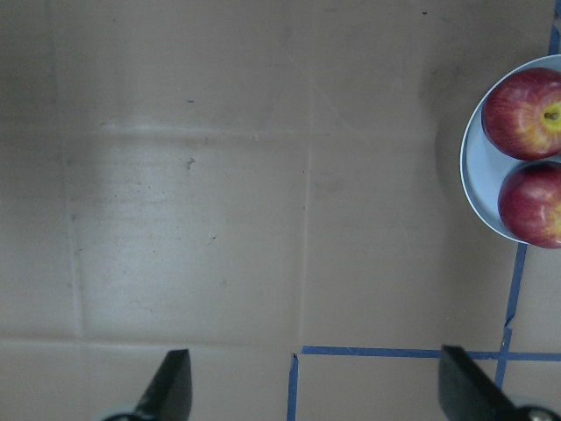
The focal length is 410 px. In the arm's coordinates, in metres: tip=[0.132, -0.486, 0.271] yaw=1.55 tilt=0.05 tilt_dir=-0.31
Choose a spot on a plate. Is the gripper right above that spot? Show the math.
Plate: at (486, 167)
Spot straight below the gripper: (297, 225)
Gap right in the image ≈ 0.190 m
Gap up in the image ≈ 0.058 m
Image right, in the arm's axes = (cos(yaw), sin(yaw)) = (cos(1.55), sin(1.55)) = (0.021, 1.000)
Image up, in the arm's axes = (-sin(yaw), cos(yaw)) = (-1.000, 0.021)
Move = gap right · image right + gap up · image up = 0.190 · (0.021, 1.000) + 0.058 · (-1.000, 0.021) = (-0.054, 0.191) m
New position = tip + move = (0.132, -0.486) + (-0.054, 0.191) = (0.078, -0.295) m
Length of the move = √((-0.054)² + 0.191²) = 0.198 m
Lined up (within 0.02 m)? 0.198 ≥ 0.02, so no
